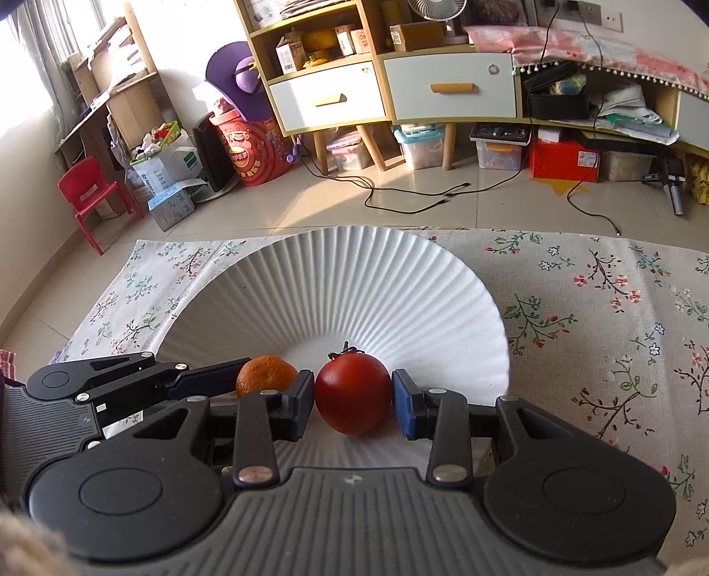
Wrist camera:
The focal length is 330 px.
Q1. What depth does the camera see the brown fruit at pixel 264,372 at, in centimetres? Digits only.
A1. 16.7

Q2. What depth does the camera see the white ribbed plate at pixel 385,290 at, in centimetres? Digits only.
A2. 20.4

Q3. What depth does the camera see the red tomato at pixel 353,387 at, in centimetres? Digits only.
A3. 13.8

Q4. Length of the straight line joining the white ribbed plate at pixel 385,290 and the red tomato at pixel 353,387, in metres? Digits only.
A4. 0.081

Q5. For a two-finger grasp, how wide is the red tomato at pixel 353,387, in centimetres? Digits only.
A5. 3.7

